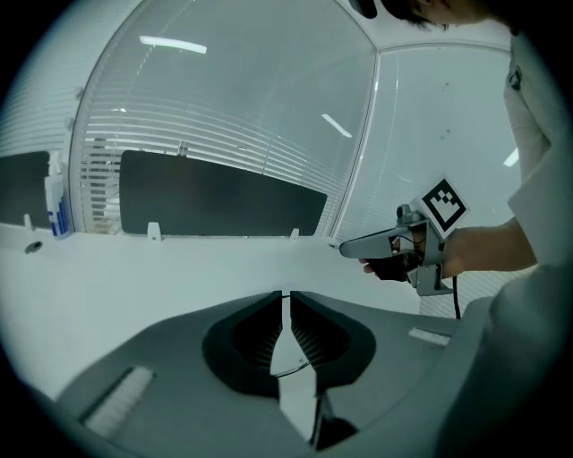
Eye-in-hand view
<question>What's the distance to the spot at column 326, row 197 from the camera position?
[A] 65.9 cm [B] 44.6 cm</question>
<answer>A</answer>
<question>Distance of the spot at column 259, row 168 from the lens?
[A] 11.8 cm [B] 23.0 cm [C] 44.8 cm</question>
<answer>C</answer>
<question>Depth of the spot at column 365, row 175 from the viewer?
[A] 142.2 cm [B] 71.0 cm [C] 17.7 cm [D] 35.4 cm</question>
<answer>B</answer>
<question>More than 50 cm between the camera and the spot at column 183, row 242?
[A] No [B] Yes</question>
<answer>A</answer>
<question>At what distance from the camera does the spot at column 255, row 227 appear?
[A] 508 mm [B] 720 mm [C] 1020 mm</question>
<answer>A</answer>
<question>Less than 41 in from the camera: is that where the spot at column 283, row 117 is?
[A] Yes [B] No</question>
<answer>A</answer>
